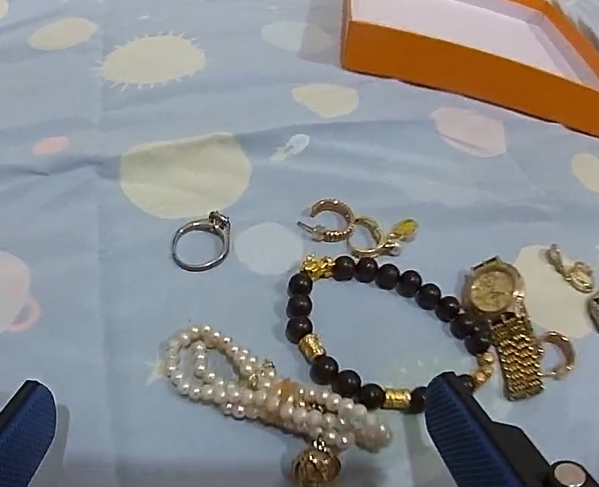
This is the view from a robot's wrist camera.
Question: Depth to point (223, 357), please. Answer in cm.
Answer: 13.9 centimeters

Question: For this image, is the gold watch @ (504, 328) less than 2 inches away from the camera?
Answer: no

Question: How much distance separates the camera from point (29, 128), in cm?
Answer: 19.8 centimeters

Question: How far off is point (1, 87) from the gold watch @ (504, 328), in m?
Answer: 0.281 meters

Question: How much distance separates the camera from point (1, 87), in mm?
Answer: 221 millimeters

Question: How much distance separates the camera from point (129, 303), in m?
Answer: 0.147 meters

